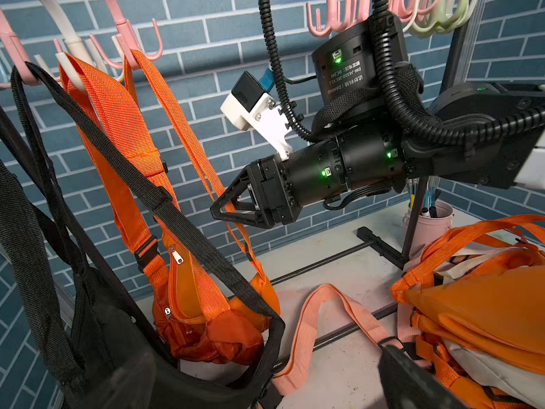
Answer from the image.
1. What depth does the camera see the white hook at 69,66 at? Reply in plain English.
Measured from the camera, the white hook at 69,66 is 22 cm away.
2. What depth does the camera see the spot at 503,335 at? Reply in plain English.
Measured from the camera, the spot at 503,335 is 30 cm away.
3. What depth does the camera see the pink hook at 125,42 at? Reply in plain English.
Measured from the camera, the pink hook at 125,42 is 24 cm away.
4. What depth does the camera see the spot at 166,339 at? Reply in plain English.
Measured from the camera, the spot at 166,339 is 42 cm away.
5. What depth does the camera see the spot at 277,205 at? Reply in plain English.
Measured from the camera, the spot at 277,205 is 22 cm away.
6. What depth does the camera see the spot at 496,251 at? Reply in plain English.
Measured from the camera, the spot at 496,251 is 51 cm away.
